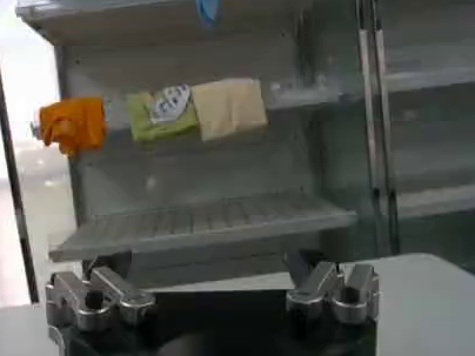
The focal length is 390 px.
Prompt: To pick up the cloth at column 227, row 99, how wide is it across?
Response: approx. 183 millimeters

